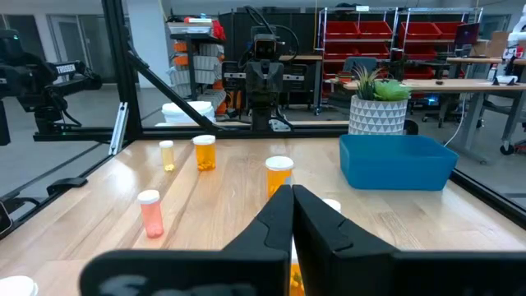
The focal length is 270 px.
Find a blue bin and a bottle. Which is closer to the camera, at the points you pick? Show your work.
Blue bin: pixel (393, 163), depth ≈ 45.0 cm
Bottle: pixel (149, 197), depth ≈ 34.0 cm
Compare the depths: 34.0 < 45.0
Closer: bottle
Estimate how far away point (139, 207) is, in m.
0.428
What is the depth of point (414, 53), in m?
3.750
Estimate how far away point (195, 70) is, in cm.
288.4
